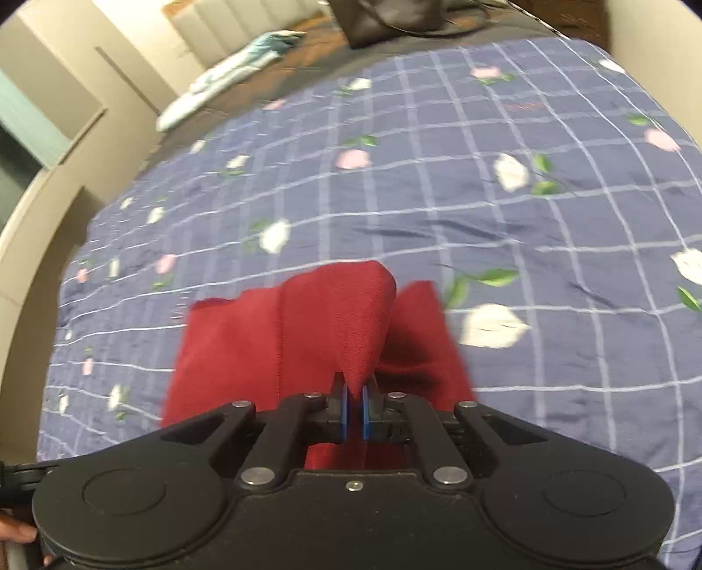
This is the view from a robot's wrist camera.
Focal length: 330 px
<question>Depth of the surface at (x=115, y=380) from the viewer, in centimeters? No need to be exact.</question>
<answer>45cm.</answer>
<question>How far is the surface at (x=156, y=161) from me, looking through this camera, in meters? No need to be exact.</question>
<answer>1.00m.</answer>
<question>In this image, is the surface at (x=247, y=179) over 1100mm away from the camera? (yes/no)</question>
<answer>No.</answer>
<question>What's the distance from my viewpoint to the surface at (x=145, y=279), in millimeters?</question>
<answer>539mm.</answer>
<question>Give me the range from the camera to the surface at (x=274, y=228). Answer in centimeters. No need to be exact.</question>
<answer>43cm.</answer>
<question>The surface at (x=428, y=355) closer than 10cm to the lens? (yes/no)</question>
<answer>No.</answer>
